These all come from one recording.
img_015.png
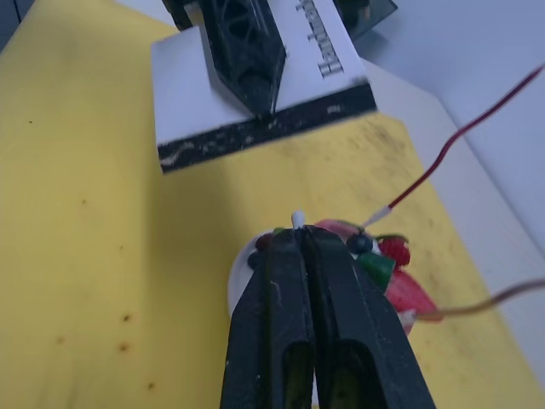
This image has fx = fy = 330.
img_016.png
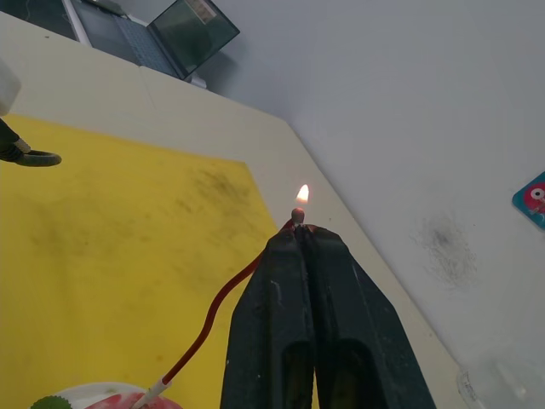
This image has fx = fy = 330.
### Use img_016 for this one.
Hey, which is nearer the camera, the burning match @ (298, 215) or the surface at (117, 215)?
The burning match @ (298, 215)

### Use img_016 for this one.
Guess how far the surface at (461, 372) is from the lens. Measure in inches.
19.9 inches

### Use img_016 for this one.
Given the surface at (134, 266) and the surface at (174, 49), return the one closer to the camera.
The surface at (134, 266)

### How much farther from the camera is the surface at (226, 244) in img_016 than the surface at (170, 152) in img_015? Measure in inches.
10.0 inches

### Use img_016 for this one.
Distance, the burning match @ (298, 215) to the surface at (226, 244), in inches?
11.2 inches

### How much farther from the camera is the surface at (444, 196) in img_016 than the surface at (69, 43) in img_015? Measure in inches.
12.2 inches

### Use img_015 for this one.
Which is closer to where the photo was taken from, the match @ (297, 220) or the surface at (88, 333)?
The match @ (297, 220)

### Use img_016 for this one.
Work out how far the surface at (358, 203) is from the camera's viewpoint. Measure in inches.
27.2 inches

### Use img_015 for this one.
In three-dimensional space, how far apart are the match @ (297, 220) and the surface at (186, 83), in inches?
2.9 inches

